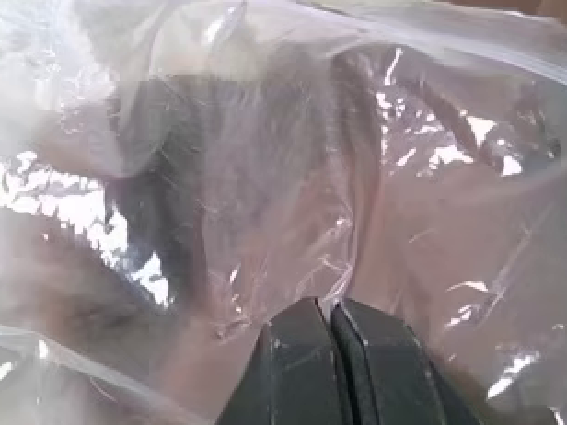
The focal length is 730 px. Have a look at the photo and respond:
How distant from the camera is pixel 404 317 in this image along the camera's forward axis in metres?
0.116

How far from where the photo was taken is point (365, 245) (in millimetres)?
121

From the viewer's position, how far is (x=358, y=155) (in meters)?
0.124

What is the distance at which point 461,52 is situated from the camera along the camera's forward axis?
126mm

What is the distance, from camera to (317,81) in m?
0.126

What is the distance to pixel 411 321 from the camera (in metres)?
0.115

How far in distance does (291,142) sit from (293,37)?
0.062ft

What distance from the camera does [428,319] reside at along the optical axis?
0.366ft

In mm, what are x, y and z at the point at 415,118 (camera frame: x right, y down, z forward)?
(22, -16, 126)

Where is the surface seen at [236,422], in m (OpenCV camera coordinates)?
(-0.005, 0.020, 0.069)

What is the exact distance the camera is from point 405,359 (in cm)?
7.6

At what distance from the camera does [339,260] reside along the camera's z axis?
0.396 ft

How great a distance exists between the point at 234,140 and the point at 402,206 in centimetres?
3.4

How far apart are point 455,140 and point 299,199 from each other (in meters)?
0.028

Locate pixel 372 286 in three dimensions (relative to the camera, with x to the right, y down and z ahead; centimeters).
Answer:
(1.4, 1.2, 11.8)

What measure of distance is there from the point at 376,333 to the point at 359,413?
1.3 centimetres
